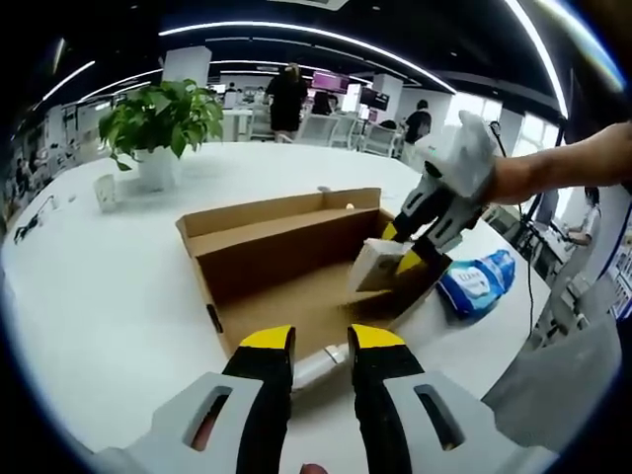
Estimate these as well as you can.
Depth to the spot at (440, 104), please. Estimated at 4453 millimeters.
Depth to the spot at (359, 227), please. Estimated at 334 millimeters.
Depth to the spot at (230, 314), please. Estimated at 227 millimeters.
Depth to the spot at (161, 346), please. Estimated at 162 millimeters.
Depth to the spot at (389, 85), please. Estimated at 5104 millimeters.
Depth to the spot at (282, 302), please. Estimated at 261 millimeters.
